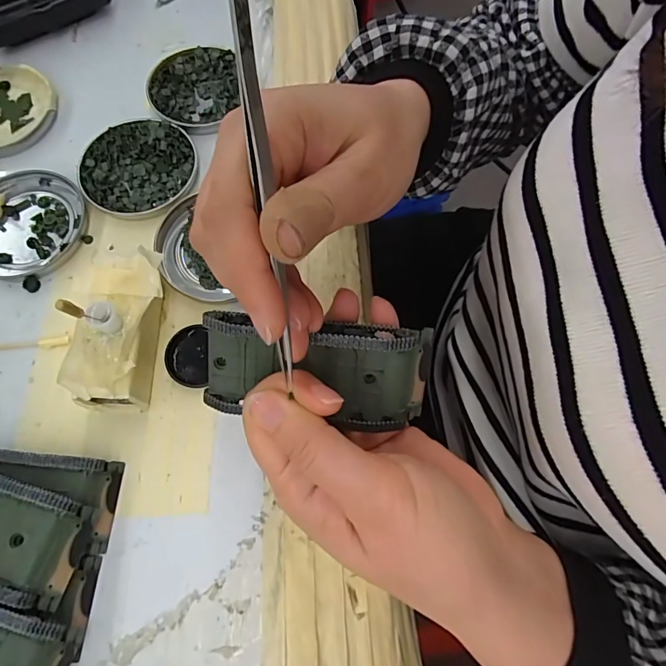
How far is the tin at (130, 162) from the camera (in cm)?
30.5
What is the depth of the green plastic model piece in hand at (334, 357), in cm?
19.4
